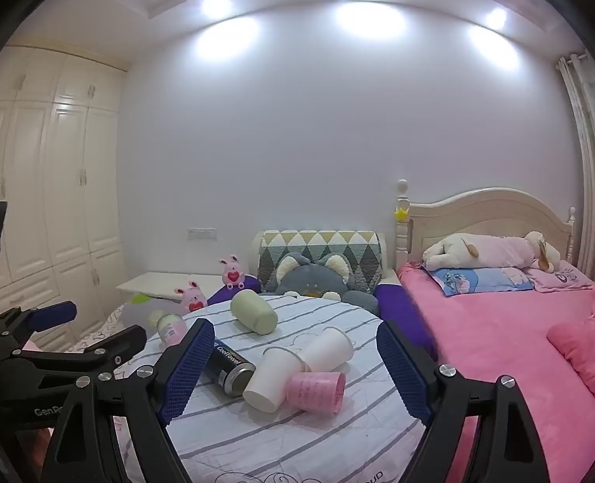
distance from the surface at (x=299, y=384) to the surface at (x=159, y=88) is roughly 2.2m
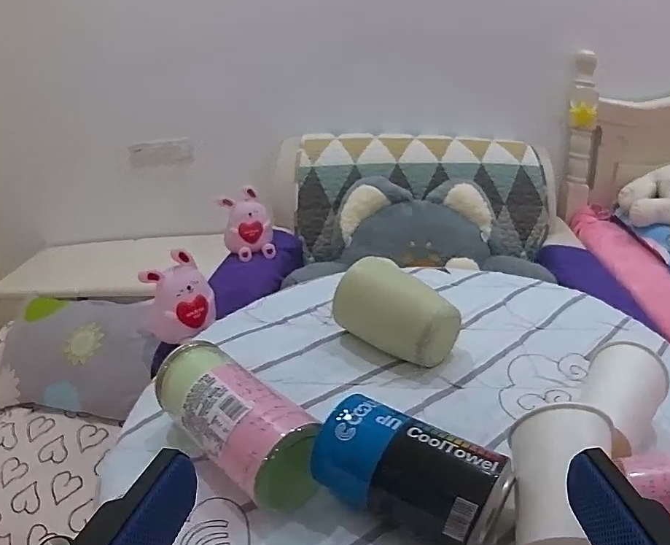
distance from the surface at (x=259, y=138) to the surface at (x=46, y=263) is roughly 0.9m
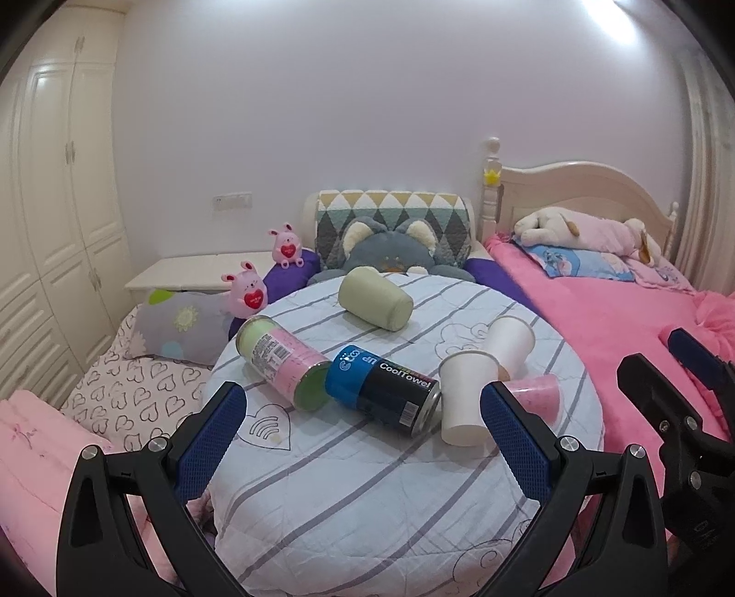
distance from the surface at (x=294, y=155) to the surface at (x=282, y=336) is roughly 1.2m
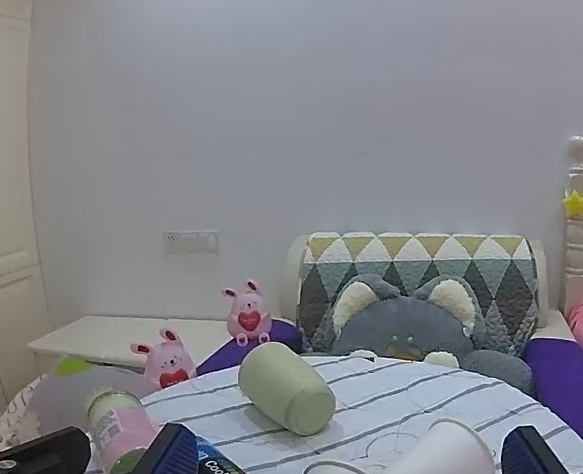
distance from the surface at (x=244, y=129) to the surface at (x=332, y=217) is roughly 0.4m
